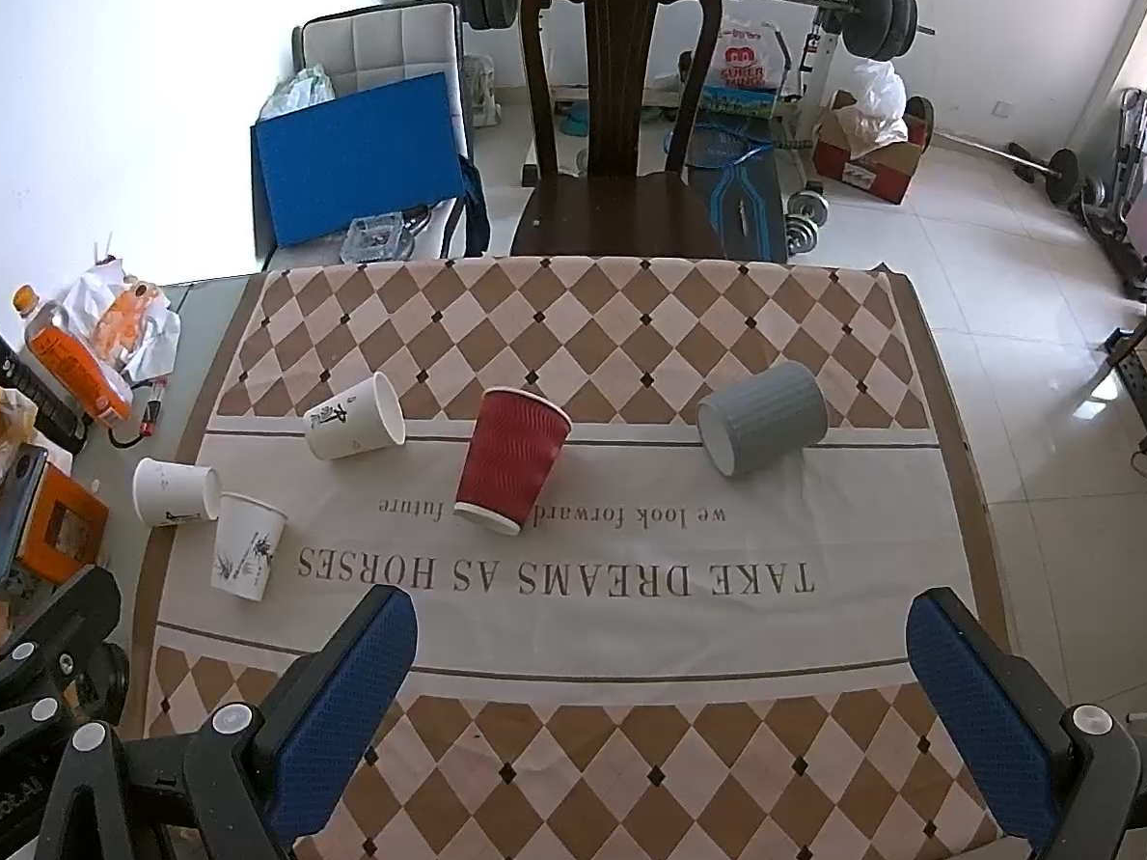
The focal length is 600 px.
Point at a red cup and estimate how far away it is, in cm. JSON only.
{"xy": [517, 438], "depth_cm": 49.5}
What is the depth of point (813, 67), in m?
1.886
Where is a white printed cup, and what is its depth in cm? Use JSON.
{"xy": [356, 421], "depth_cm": 50.7}
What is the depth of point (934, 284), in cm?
181.0
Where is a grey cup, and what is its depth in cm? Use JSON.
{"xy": [769, 416], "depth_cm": 52.4}
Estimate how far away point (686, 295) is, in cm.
69.6
